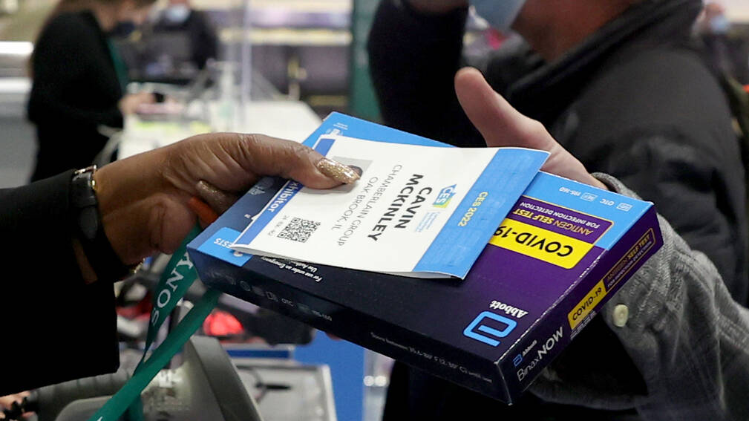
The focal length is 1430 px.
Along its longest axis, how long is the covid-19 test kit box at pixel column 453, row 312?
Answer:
20.5 centimetres.
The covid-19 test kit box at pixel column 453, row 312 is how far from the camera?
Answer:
62.5 centimetres.
